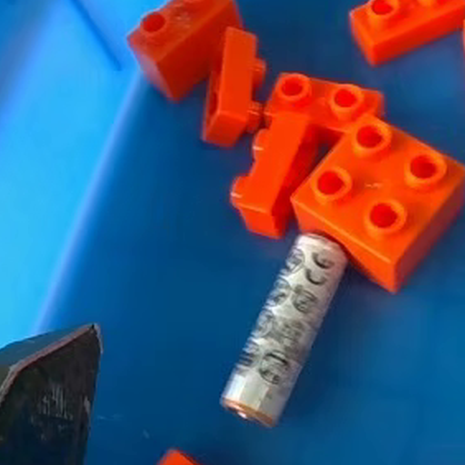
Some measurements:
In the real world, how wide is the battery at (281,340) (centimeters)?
about 1.3 cm
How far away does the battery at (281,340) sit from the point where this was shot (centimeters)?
about 14.3 cm
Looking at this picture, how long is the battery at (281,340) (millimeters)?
about 45 mm
